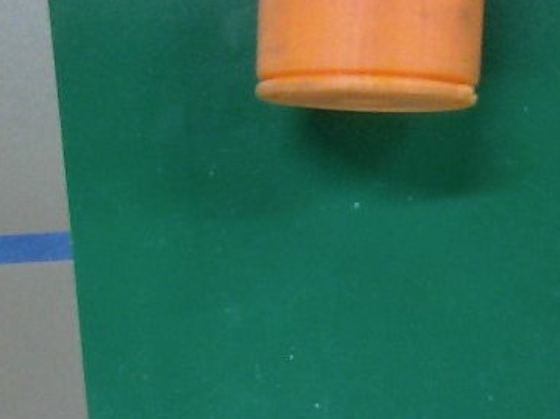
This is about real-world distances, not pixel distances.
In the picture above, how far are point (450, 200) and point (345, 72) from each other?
0.158 feet

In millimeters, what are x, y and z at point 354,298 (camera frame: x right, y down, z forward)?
(18, 21, 171)

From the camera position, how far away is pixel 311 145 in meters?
0.169

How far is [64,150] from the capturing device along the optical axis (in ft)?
0.569

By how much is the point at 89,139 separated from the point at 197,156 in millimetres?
26

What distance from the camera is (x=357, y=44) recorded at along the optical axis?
5.24 inches

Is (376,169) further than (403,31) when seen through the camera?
Yes

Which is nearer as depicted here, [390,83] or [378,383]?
[390,83]

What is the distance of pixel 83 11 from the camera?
171mm

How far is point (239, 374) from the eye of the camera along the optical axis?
175 mm

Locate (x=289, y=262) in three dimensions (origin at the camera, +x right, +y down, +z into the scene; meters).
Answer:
(0.002, 0.013, 0.172)

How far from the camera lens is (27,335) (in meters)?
0.255

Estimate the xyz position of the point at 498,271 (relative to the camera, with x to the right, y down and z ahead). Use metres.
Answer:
(0.051, 0.014, 0.166)

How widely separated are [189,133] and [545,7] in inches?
3.39

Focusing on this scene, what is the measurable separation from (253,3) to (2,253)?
0.139 m

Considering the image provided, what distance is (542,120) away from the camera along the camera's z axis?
16.2cm

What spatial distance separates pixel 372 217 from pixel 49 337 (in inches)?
5.47

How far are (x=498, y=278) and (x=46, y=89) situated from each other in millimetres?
163

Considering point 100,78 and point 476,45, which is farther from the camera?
point 100,78

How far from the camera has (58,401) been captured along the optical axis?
256mm

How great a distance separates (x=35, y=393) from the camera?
0.841 feet
